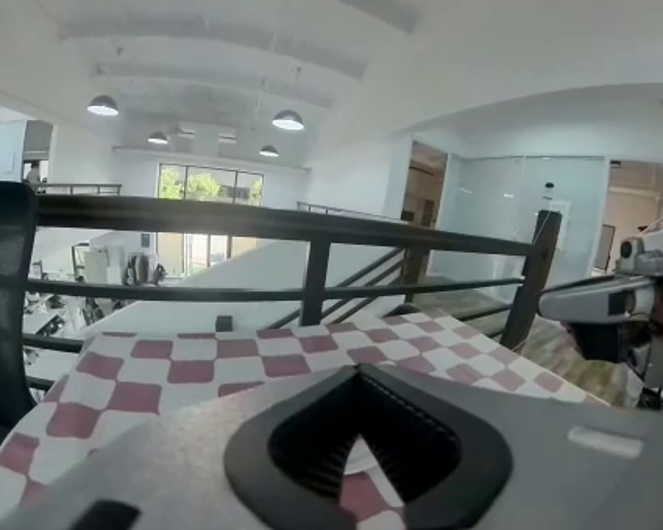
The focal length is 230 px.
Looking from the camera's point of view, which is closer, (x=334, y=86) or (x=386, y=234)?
(x=386, y=234)

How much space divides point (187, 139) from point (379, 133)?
4853 millimetres

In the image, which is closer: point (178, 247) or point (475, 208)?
point (475, 208)

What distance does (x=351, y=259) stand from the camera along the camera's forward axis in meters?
2.372

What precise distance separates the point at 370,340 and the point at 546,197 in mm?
1680

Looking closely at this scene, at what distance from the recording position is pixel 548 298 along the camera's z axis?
0.160m

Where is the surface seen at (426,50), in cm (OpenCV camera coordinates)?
(114.4, -268.9, 216.0)

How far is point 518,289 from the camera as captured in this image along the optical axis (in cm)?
131.0

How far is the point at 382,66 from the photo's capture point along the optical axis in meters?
2.986

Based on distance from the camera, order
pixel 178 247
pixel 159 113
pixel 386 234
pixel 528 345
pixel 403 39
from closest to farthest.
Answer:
pixel 386 234 < pixel 528 345 < pixel 403 39 < pixel 159 113 < pixel 178 247

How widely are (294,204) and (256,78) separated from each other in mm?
3118

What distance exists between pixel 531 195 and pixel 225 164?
21.284 ft

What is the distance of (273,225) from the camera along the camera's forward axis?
57.8 cm

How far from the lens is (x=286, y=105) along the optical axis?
15.147 ft

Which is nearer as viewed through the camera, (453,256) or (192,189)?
(453,256)

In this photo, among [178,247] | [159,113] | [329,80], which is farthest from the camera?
[178,247]

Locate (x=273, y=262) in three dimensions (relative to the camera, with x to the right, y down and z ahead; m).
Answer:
(-0.500, -0.019, 2.023)

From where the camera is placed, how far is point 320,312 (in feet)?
2.338

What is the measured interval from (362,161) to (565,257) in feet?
11.701

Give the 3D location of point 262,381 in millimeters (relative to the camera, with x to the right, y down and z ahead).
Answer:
(-127, 212, 403)

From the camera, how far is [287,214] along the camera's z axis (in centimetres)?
58.7

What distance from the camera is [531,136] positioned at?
2346mm

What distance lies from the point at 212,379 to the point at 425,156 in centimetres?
479.7
